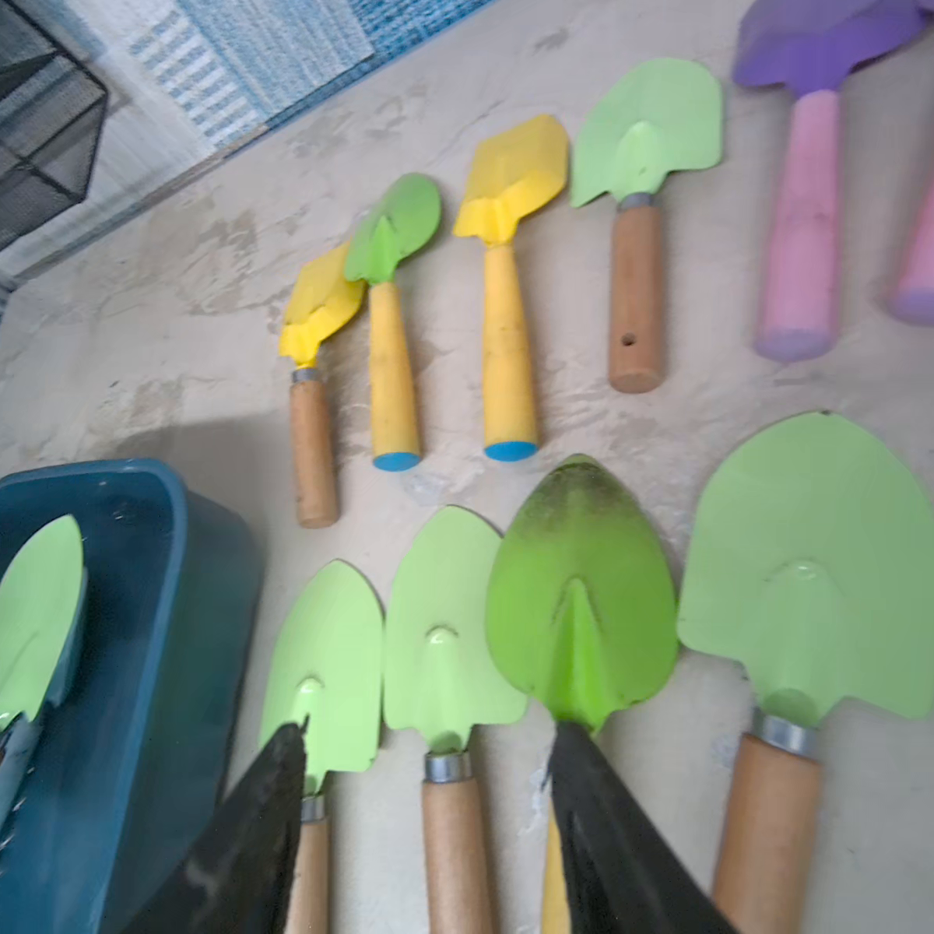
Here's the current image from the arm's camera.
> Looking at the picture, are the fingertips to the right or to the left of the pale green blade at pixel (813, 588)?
left
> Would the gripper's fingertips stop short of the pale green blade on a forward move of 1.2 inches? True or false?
true
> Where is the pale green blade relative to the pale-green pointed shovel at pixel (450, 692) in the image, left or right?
right
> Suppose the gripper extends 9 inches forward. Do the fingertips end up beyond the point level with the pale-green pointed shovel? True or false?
true
